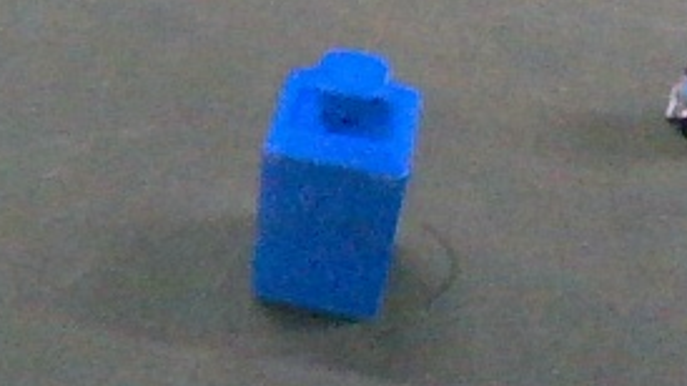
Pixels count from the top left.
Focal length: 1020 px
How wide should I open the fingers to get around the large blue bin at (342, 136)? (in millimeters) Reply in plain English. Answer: Somewhere near 46 millimetres.
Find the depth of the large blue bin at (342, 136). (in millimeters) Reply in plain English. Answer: Around 322 millimetres.
